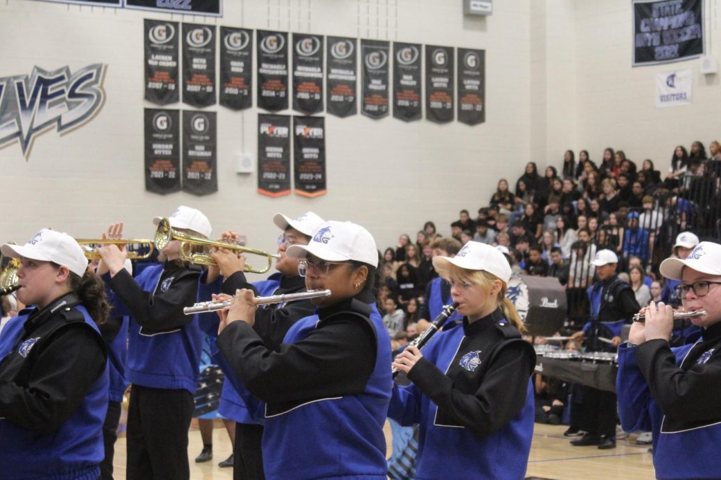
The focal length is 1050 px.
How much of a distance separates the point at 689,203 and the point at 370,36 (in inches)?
259

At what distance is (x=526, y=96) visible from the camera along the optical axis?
20.9m

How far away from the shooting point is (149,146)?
17375 mm

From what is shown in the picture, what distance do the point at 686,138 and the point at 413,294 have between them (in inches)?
232

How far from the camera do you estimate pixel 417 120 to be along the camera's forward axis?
19.6m

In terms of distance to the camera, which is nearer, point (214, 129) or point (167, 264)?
point (167, 264)

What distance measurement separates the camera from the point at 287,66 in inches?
726

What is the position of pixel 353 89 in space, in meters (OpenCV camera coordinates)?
(-0.12, -2.72, 18.98)

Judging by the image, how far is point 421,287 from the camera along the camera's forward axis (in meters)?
17.3

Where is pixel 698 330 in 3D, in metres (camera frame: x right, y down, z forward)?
(1.39, 0.37, 4.29)

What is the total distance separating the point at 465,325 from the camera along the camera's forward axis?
426 cm

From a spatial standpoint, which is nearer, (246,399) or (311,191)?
(246,399)

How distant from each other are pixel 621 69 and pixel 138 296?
16.1m

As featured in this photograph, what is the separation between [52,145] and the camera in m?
16.6

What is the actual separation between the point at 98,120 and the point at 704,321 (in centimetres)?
1428

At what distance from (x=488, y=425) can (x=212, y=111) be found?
574 inches

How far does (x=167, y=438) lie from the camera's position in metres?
5.64

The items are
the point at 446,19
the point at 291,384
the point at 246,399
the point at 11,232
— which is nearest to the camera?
the point at 291,384

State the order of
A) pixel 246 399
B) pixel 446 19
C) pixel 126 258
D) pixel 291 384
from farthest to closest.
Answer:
pixel 446 19 → pixel 126 258 → pixel 246 399 → pixel 291 384

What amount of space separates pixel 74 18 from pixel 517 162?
28.9 ft

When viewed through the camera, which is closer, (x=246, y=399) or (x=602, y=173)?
(x=246, y=399)

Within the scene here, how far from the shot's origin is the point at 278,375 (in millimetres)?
3476

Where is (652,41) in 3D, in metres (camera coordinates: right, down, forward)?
(5.39, -3.67, 19.35)
